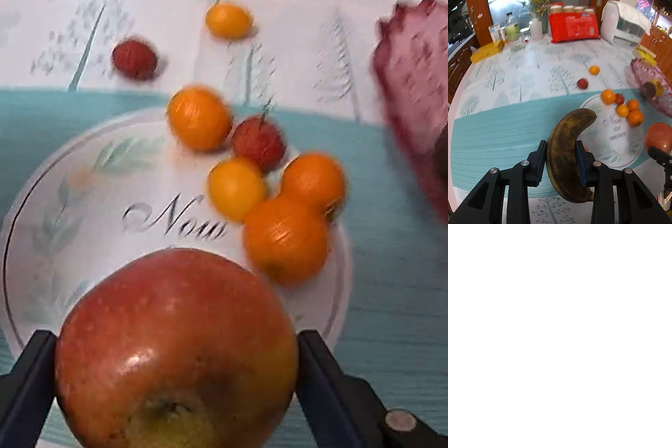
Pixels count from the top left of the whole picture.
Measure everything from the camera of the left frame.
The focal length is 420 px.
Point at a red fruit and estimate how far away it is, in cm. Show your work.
Pixel: (135, 57)
Endpoints: (110, 60), (161, 60)
Span in the image = 161 - 110 = 51 px
Actual span ≈ 3.5 cm
Distance from the camera = focal length · actual span / span in the image = 420 · 3.5 / 51 = 28.8 cm
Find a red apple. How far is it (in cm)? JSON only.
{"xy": [178, 365], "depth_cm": 8.6}
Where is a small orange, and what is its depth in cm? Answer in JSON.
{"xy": [230, 20], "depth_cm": 29.0}
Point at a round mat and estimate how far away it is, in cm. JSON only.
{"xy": [65, 235], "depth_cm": 23.7}
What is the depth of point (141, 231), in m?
0.236
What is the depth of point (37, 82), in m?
0.297
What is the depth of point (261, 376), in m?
0.091
